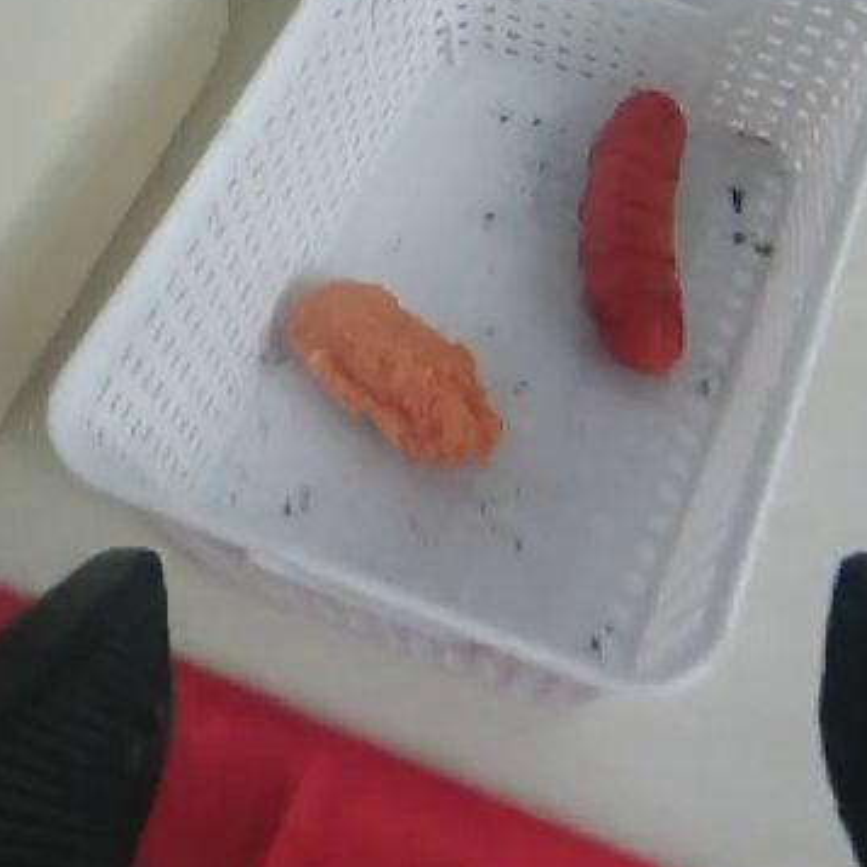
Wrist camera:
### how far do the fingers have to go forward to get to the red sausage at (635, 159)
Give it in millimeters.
Close to 251 mm.

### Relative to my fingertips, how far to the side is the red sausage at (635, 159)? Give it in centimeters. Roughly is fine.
Close to 4 cm to the right.

